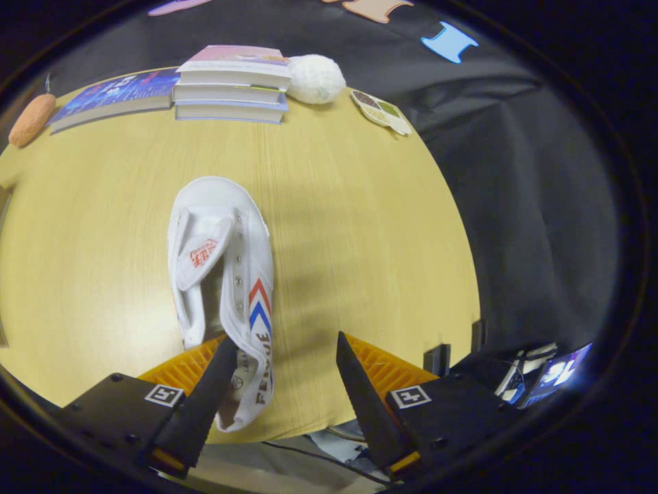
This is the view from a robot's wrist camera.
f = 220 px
- Which has the lower depth value, pixel (471, 319) or pixel (175, 381)?
= pixel (175, 381)
- What's the as-the-crow-flies distance from the wooden table at (359, 232) to pixel (471, 319)? (Unit: inches) Roughly is fine. Number only.
= 12
- Looking from the camera, how much further away is pixel (450, 222) than the wooden table at (359, 232)? (Unit: inches) Roughly is fine. Number only.
= 5
- Is pixel (399, 130) less than 40 in out from the lens?
= yes
- For this image, determine the depth of pixel (332, 372). (Unit: inches) Roughly is fine. Number only.
= 8
- Find the depth of pixel (390, 152). (Unit: inches) Roughly is fine. Number only.
= 17
- Guess how far pixel (441, 316) is from the lens. (Unit: inches) Roughly is fine. Number only.
= 12
- Distance from pixel (450, 222) to pixel (390, 152)? (Unit: inches) Roughly is fine. Number only.
= 8
